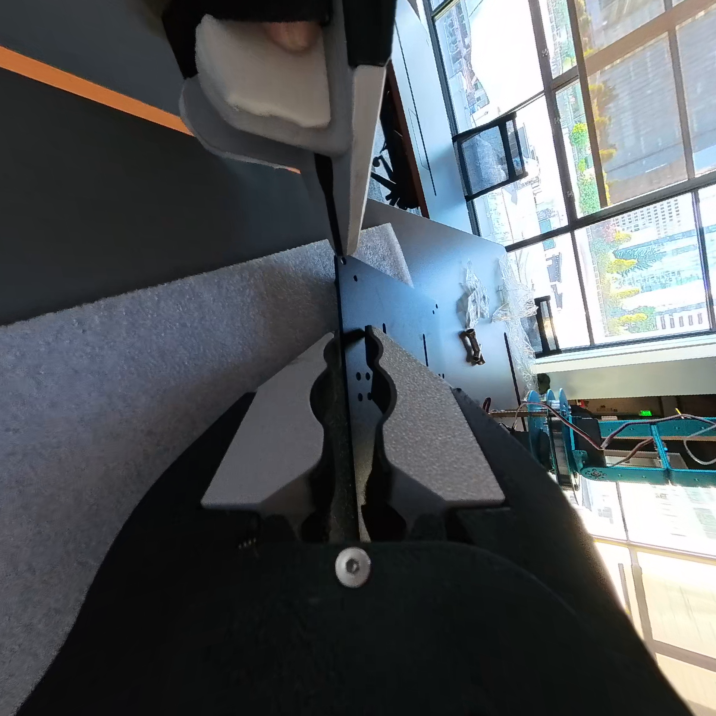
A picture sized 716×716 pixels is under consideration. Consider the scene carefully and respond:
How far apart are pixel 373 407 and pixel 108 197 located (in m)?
0.128

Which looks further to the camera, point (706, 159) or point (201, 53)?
point (706, 159)

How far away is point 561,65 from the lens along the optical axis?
2.626 meters

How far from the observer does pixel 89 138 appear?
88 mm

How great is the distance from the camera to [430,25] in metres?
3.066

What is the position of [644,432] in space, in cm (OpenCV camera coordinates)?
(28.6, 7.4, 30.0)

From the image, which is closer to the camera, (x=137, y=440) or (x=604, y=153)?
(x=137, y=440)

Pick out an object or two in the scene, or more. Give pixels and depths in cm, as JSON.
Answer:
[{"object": "white foam sheet", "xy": [162, 348], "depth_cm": 9.3}]

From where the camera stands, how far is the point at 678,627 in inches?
121.56

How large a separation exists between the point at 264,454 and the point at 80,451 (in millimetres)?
46

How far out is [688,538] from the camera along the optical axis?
2.901m

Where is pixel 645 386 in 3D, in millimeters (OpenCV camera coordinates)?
(2684, 266, 2803)

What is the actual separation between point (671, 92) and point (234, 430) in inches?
153.74

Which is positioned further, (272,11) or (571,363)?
(571,363)

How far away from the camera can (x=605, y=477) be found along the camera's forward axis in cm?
29.7

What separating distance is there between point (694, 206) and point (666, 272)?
0.502 meters

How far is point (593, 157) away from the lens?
2.650 meters

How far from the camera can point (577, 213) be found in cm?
279.8
